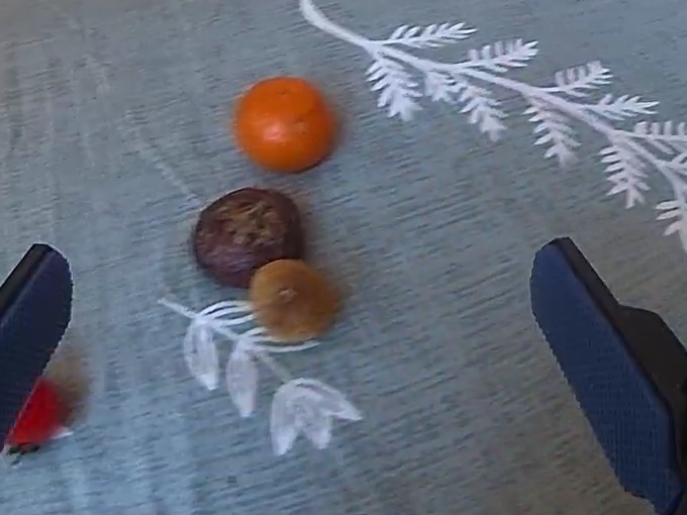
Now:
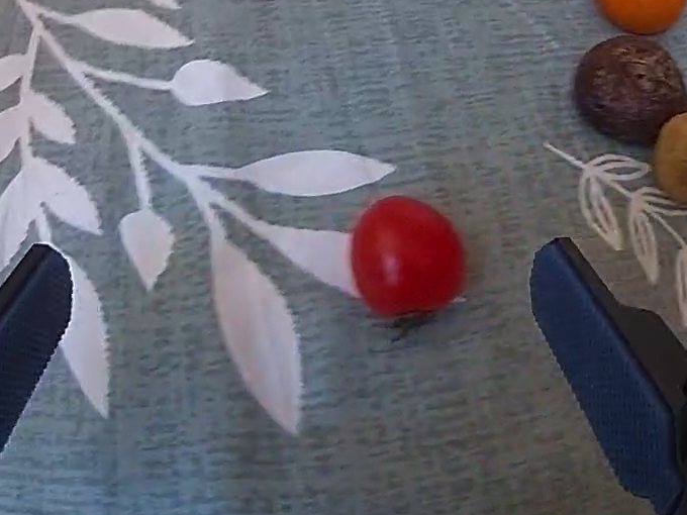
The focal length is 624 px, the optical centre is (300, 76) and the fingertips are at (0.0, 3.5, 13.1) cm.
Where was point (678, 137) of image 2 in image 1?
[257, 288]
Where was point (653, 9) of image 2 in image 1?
[279, 154]
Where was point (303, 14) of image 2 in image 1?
out of view
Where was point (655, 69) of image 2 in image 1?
[249, 223]
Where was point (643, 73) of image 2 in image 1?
[235, 229]
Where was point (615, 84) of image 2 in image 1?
[212, 242]
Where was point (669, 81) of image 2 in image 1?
[264, 231]
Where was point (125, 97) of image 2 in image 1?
out of view
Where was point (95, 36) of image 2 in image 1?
out of view
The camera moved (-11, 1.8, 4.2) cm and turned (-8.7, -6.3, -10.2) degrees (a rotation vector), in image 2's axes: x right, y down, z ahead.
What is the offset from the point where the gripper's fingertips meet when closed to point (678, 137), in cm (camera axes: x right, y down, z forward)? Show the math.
Same point in image 1: (257, 288)
Lens distortion: too large to triangulate
Depth by eye ~ 15.6 cm
Right of the camera ~ 10.9 cm
Down from the camera ~ 1.8 cm
From the fingertips = (right, down, depth) - fingertips = (10.9, 1.8, 15.6) - (0.0, 3.5, 13.1) = (10.9, -1.7, 2.5) cm
Between the fingers? no
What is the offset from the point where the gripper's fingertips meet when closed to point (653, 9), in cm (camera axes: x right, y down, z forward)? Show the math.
Same point in image 1: (279, 154)
Lens distortion: too large to triangulate
Depth by eye ~ 20.1 cm
Right of the camera ~ 12.9 cm
Down from the camera ~ -2.4 cm
From the fingertips = (right, down, depth) - fingertips = (12.9, -2.4, 20.1) - (0.0, 3.5, 13.1) = (12.9, -5.9, 7.0) cm
Between the fingers? no
